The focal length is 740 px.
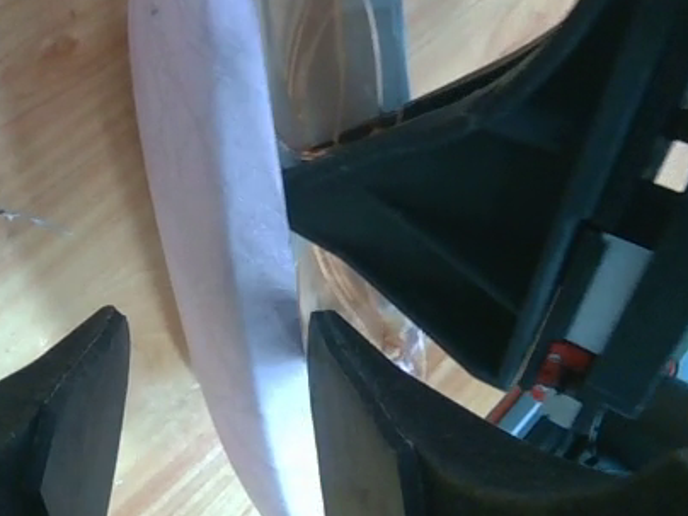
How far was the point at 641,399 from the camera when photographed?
0.150m

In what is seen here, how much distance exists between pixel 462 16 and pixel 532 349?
144 millimetres

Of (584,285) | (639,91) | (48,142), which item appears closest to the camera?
(639,91)

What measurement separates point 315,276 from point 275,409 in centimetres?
10.0

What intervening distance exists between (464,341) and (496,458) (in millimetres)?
103

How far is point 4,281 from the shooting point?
175 millimetres

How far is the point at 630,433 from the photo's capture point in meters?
0.419

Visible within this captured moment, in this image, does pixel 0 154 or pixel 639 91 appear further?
pixel 0 154

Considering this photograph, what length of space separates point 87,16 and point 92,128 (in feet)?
0.091

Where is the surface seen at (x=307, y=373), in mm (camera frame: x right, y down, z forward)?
(-7, 22, 141)

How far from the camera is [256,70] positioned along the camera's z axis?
0.130 m

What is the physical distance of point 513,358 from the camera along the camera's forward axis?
0.544 ft

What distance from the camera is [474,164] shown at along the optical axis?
0.159m

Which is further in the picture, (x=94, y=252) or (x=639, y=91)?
(x=94, y=252)

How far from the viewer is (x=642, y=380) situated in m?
0.147

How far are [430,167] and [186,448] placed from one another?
0.131 meters

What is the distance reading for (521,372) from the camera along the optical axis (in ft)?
0.556

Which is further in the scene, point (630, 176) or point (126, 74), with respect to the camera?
point (126, 74)

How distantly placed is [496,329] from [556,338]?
0.062ft

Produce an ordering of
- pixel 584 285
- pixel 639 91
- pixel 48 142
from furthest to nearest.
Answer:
pixel 48 142, pixel 584 285, pixel 639 91

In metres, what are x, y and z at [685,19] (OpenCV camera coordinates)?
(0.048, -0.035, 0.114)

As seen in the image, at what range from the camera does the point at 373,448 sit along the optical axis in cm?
8.3

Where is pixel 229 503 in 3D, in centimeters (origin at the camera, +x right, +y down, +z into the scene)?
(-4.2, 8.8, 26.4)
